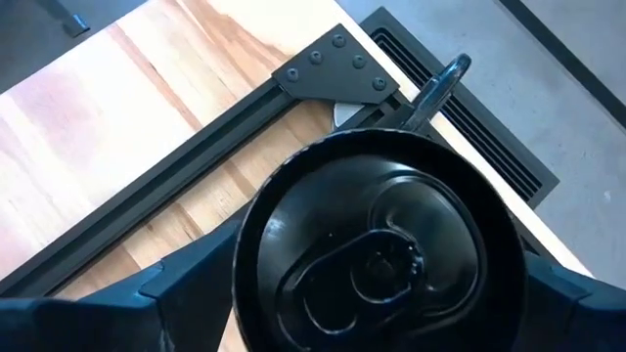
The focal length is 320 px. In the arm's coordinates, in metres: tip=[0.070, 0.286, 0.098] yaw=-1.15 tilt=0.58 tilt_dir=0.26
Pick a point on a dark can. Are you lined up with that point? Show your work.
Dark can: pixel (377, 243)
Going straight down, the gripper lands at: (345, 234)
Gap right in the picture ≈ 0.001 m
Gap up in the picture ≈ -0.004 m
Picture right, in the arm's axes = (cos(yaw), sin(yaw)) = (cos(-1.15), sin(-1.15)) = (0.408, -0.913)
Picture up, in the arm's axes = (-sin(yaw), cos(yaw)) = (0.913, 0.408)
Move = gap right × picture right + gap up × picture up = 0.001 × (0.408, -0.913) + (-0.004) × (0.913, 0.408) = (-0.003, -0.003) m
Target = tip + move = (0.070, 0.286) + (-0.003, -0.003) = (0.067, 0.283) m
Distance to move = √((-0.003)² + (-0.003)²) = 0.004 m
Lined up (within 0.02 m)? 0.004 < 0.02, so yes
